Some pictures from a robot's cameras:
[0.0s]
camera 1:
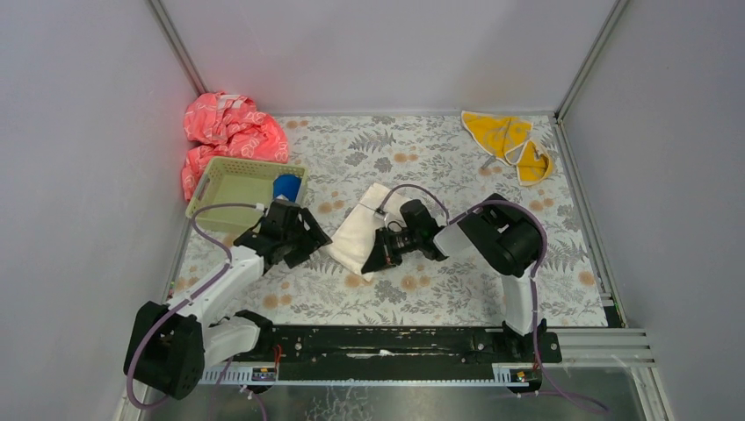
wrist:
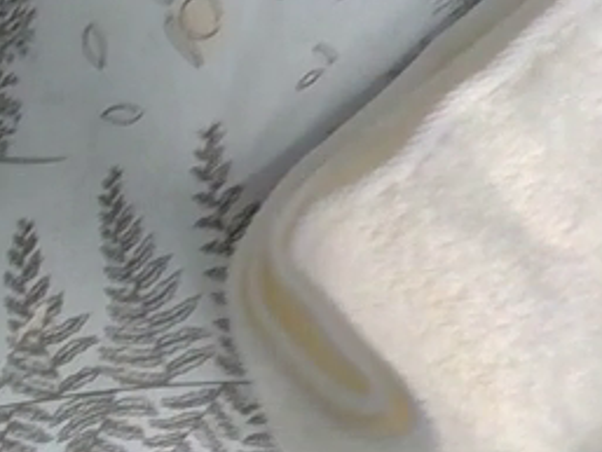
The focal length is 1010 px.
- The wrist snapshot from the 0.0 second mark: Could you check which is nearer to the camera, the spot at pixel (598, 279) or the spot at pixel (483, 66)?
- the spot at pixel (483, 66)
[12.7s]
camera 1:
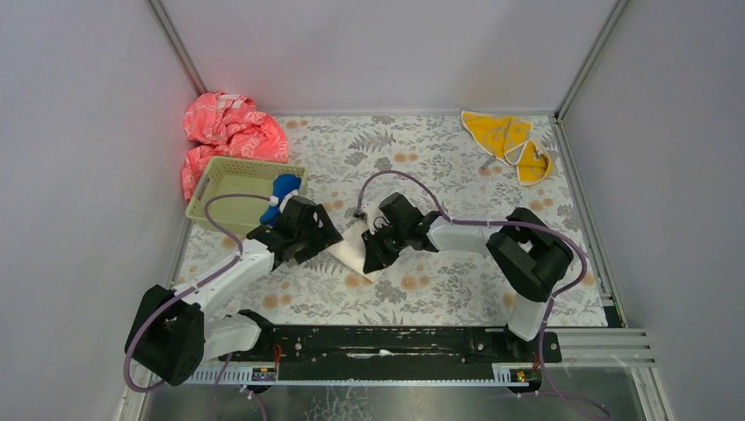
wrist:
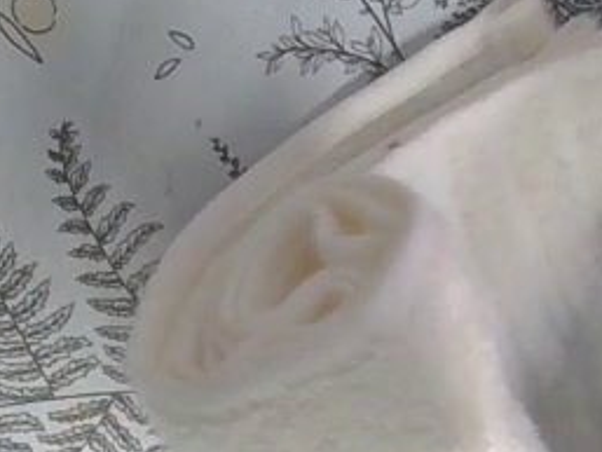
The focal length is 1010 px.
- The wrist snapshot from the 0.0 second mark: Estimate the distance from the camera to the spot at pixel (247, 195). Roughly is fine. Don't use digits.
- one hundred ninety-three millimetres
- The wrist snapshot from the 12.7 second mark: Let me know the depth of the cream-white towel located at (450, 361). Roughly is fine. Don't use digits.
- one hundred fifty-three millimetres
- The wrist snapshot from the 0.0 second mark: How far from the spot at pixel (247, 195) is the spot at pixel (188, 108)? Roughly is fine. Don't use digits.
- twenty millimetres
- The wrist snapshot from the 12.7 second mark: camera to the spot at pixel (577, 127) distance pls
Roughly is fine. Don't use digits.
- two hundred seventeen millimetres
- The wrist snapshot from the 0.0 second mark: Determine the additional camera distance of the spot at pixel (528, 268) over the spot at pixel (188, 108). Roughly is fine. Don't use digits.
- thirty-eight millimetres
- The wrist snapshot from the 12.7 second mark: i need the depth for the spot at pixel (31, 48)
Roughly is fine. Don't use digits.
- one hundred seventy-one millimetres
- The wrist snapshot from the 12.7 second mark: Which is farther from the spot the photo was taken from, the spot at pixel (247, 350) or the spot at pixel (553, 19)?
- the spot at pixel (553, 19)
